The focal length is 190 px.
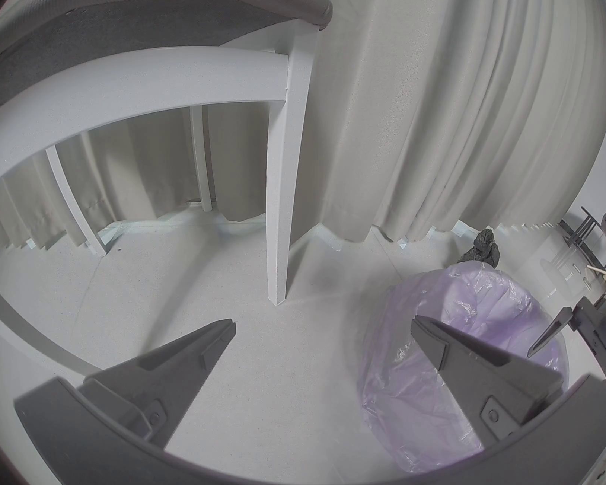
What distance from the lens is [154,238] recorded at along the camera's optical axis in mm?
467

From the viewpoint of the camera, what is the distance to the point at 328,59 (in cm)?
22.5

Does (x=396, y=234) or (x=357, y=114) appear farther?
(x=396, y=234)

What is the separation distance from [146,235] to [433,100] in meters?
0.809

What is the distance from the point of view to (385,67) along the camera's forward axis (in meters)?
0.254

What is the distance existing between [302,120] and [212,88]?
0.094 metres

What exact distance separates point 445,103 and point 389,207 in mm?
312

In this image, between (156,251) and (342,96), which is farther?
(156,251)

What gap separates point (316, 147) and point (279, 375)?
0.422m

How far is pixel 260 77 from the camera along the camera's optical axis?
11.1 cm

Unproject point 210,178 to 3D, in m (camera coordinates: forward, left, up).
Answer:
(0.506, 0.266, 0.177)

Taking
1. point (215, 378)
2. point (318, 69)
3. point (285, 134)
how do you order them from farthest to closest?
point (215, 378), point (318, 69), point (285, 134)

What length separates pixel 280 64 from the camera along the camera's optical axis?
0.113m

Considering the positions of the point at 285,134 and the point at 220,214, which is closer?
the point at 285,134

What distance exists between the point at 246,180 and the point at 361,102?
1.028ft

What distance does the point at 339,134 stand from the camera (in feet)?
1.244

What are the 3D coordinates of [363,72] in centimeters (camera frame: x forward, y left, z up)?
(28.2, -11.2, 33.2)

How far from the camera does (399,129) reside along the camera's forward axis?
0.311m

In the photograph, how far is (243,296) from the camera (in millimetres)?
398

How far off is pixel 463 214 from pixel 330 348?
77.2cm

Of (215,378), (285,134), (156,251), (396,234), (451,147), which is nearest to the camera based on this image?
(285,134)

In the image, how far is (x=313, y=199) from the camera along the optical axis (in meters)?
0.459

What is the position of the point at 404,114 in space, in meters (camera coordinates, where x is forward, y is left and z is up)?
(0.289, -0.191, 0.242)
